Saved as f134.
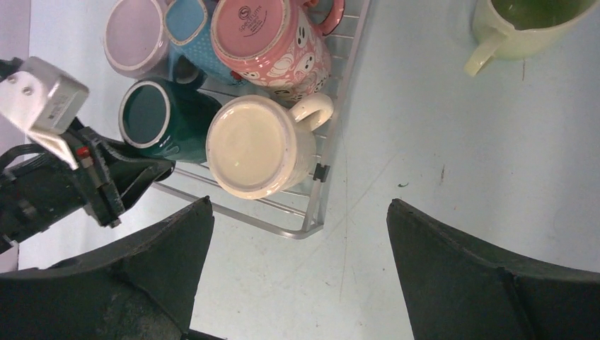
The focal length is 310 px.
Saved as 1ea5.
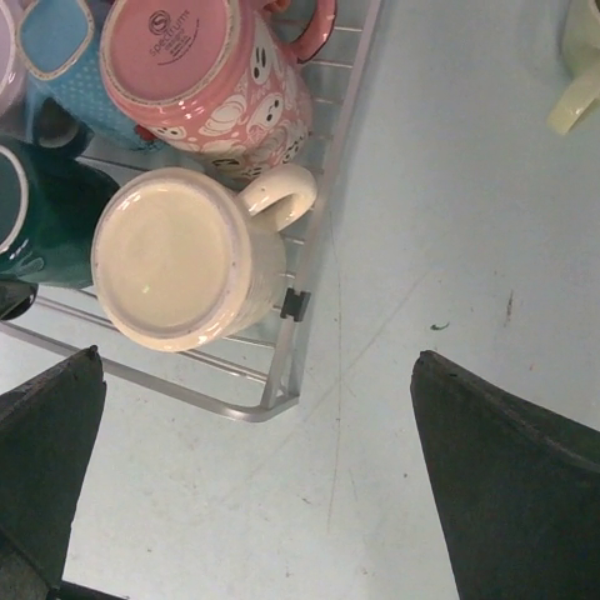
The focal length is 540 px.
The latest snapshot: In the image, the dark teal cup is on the left.
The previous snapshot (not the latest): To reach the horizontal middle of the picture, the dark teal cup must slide right.
